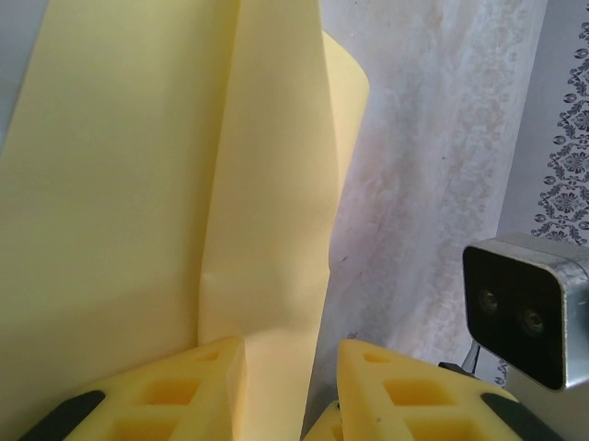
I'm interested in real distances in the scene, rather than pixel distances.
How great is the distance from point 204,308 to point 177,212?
25mm

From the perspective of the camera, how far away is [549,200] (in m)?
0.551

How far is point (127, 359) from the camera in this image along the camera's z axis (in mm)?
74

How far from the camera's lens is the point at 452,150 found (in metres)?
0.235

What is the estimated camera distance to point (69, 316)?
6.3cm

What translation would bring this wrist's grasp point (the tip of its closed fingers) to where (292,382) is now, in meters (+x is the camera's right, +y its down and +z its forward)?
(0.000, 0.022, 0.034)

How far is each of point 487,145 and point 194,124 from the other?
32.3 centimetres

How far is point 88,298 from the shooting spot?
65mm

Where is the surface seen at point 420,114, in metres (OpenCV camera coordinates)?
(0.064, -0.053, 0.175)

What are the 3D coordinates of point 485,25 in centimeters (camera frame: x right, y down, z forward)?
(13.0, -13.1, 23.6)

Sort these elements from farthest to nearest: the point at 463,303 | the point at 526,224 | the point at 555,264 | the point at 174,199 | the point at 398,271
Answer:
the point at 526,224
the point at 463,303
the point at 398,271
the point at 555,264
the point at 174,199

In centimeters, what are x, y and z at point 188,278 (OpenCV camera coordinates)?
(-2.3, 1.3, 8.2)

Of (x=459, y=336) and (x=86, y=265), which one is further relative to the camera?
(x=459, y=336)

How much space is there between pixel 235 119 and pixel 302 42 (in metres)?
0.027

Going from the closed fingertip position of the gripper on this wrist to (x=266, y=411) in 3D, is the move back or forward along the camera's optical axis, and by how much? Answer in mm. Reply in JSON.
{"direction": "forward", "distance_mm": 27}

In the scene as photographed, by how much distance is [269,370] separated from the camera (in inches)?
4.55

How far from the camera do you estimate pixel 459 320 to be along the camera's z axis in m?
0.406

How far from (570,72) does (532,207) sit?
0.651 feet

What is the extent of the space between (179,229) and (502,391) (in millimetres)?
69

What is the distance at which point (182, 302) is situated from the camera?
0.083 m

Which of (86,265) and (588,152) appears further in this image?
(588,152)

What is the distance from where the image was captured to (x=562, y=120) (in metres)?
0.525

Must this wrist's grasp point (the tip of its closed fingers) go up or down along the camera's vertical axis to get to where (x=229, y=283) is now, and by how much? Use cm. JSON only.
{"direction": "up", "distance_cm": 1.9}

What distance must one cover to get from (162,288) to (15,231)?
30mm

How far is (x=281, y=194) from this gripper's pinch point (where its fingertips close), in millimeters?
42

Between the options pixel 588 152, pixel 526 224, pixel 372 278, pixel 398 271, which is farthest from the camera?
pixel 526 224

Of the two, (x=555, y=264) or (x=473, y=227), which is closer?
(x=555, y=264)
